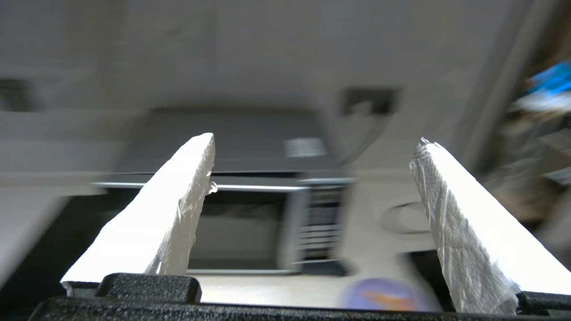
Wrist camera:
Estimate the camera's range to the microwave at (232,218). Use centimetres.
58.1 cm or so.
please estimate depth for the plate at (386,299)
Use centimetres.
Approximately 65.0 cm.
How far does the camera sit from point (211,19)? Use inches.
The camera is 28.8 in from point (211,19).
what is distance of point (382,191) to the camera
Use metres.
0.952 m from the camera.
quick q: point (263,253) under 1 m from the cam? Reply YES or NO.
YES.
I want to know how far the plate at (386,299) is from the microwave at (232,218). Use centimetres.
It's about 39.5 cm.
